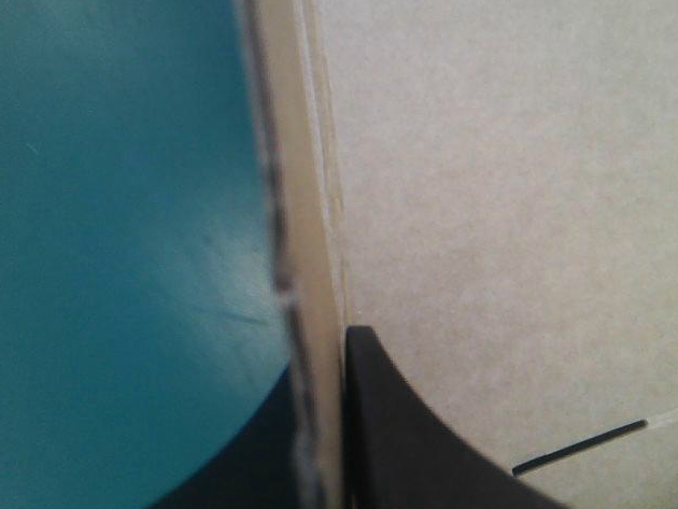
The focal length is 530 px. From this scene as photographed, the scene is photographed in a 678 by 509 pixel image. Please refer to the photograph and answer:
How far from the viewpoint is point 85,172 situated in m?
0.239

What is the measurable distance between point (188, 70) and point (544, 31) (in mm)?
141

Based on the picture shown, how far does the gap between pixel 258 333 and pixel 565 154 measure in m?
0.154

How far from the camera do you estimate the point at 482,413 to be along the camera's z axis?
9.61 inches

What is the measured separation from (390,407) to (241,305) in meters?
0.172

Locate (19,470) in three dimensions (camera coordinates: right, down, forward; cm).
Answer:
(-17.0, 11.5, 29.0)

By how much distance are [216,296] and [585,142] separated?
170 mm

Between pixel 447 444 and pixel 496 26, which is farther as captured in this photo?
pixel 496 26

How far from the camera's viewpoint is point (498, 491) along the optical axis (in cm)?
6.2

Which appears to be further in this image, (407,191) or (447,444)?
(407,191)

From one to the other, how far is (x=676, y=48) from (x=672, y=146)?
3.6 centimetres

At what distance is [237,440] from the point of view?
77 millimetres

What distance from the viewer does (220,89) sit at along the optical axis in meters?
0.220

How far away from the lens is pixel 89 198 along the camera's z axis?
0.242m

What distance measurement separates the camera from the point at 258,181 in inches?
9.06

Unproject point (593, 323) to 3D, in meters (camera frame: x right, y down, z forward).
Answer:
(0.106, 0.029, 0.227)

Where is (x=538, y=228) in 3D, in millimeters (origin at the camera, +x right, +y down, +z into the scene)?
(82, -11, 219)

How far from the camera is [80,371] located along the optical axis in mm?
269

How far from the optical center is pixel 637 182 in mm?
209

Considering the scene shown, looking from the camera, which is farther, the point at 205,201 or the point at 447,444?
the point at 205,201

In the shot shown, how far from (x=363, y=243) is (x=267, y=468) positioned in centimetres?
16.5
